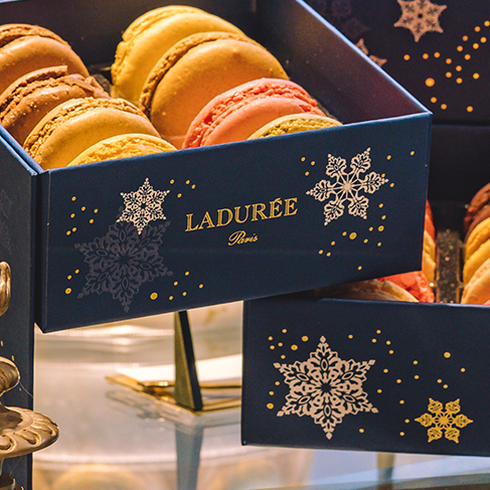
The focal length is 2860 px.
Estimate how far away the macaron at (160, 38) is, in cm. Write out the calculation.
Opposite edges: (112, 95), (232, 24)
True size ~ 4.5 cm
Apparent size = sqrt((232 - 112)**2 + (95 - 24)**2) = 139 px
Distance = focal length * true size / apparent size = 2860 * 4.5 / 139 = 92.6 cm
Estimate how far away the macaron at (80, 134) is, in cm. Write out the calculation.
Opposite edges: (23, 146), (140, 110)
True size ~ 3.6 cm
Apparent size = sqrt((140 - 23)**2 + (146 - 110)**2) = 122 px
Distance = focal length * true size / apparent size = 2860 * 3.6 / 122 = 84.4 cm
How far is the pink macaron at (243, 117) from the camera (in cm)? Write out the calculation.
Opposite edges: (182, 146), (316, 102)
True size ~ 4.3 cm
Apparent size = sqrt((316 - 182)**2 + (146 - 102)**2) = 141 px
Distance = focal length * true size / apparent size = 2860 * 4.3 / 141 = 87.2 cm
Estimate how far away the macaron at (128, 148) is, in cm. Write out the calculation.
Opposite edges: (68, 164), (175, 148)
True size ~ 3.2 cm
Apparent size = sqrt((175 - 68)**2 + (164 - 148)**2) = 108 px
Distance = focal length * true size / apparent size = 2860 * 3.2 / 108 = 84.7 cm
